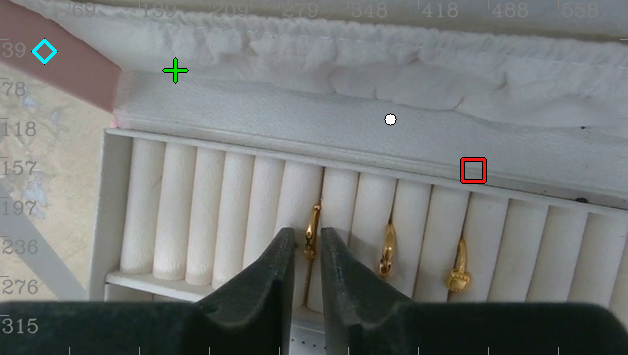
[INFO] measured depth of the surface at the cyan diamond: 0.117 metres.
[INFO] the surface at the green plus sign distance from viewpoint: 0.133 metres.
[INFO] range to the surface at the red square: 0.127 metres.
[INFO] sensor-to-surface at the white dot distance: 0.131 metres.
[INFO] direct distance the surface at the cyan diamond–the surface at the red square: 0.139 metres.
